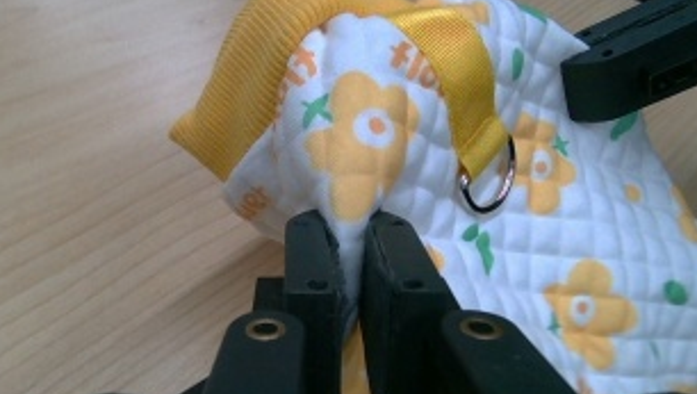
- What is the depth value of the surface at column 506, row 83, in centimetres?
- Close to 13.2 cm.
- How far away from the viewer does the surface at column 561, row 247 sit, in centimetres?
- Maybe 14.6 cm.
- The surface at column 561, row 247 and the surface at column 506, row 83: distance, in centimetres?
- About 4.9 cm apart.
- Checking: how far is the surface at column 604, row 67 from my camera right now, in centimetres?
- The depth is 14.4 cm.
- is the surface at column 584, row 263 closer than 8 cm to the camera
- nope
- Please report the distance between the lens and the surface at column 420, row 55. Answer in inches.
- Approximately 4.0 in.
